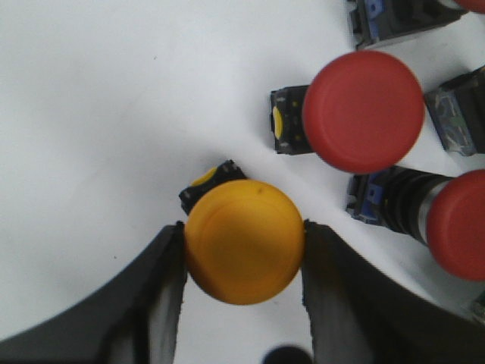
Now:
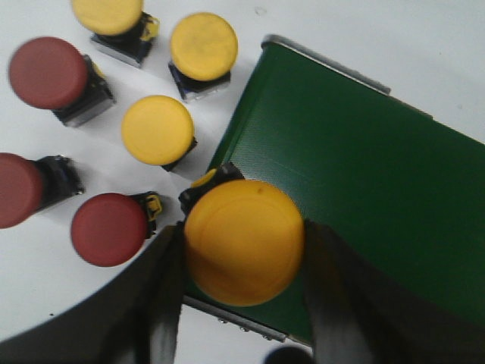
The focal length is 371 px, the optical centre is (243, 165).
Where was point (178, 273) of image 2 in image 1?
on the gripper
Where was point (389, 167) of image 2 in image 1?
out of view
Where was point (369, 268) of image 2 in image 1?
on the gripper
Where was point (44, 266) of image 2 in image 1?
hidden
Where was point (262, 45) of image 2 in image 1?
out of view
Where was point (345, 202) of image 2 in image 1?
out of view
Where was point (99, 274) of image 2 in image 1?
hidden
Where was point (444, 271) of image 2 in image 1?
out of view
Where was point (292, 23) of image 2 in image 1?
out of view
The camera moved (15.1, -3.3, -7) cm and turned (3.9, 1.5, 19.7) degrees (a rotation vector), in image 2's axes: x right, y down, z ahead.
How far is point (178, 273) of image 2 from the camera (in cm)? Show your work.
Match in image 1: it moves with the camera, so can't triangulate
Depth by eye ≈ 11.3 cm
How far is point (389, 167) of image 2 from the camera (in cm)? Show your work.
Match in image 1: out of view, so can't triangulate
Depth by eye ≈ 22.3 cm
